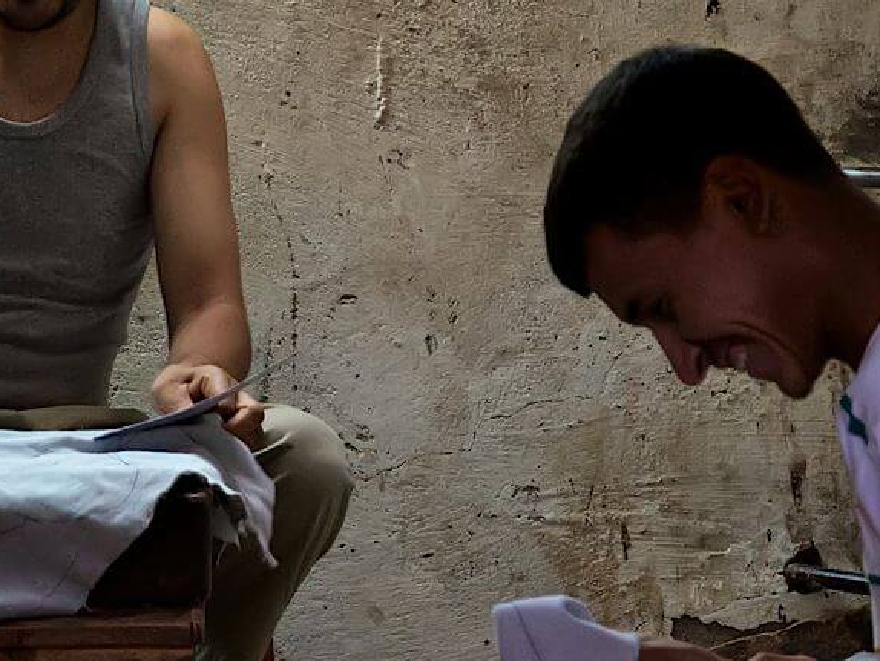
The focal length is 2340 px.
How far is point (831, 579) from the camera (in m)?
3.820
